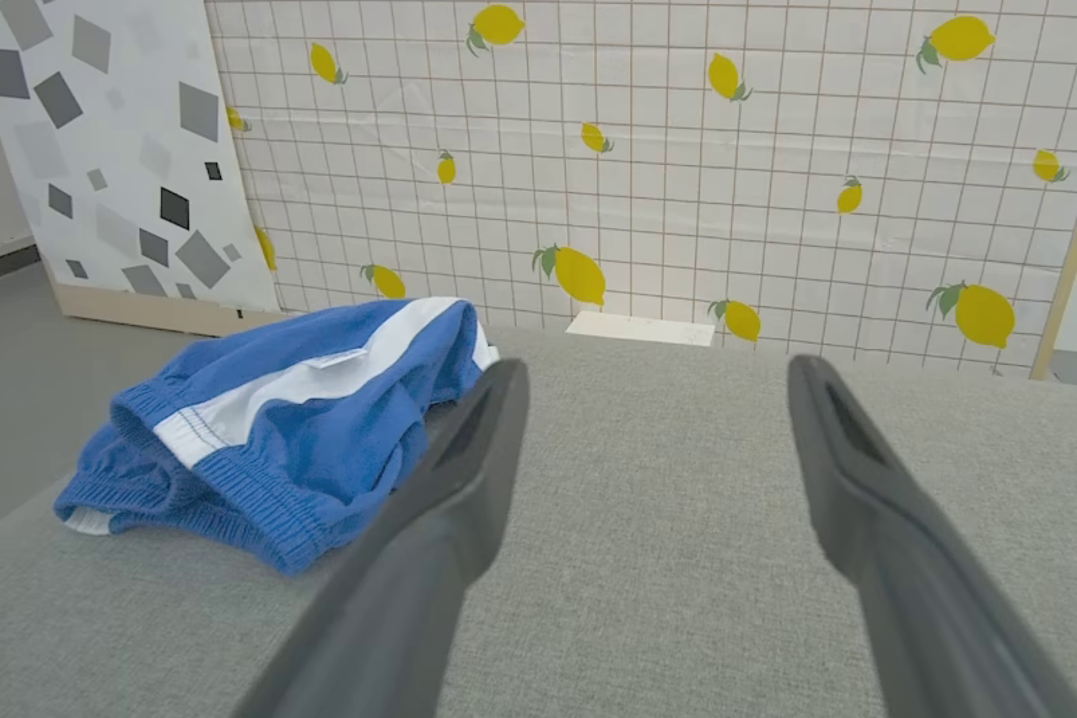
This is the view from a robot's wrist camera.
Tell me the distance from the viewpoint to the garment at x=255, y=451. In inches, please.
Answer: 11.0 in
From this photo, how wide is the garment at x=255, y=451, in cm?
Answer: 18.1 cm
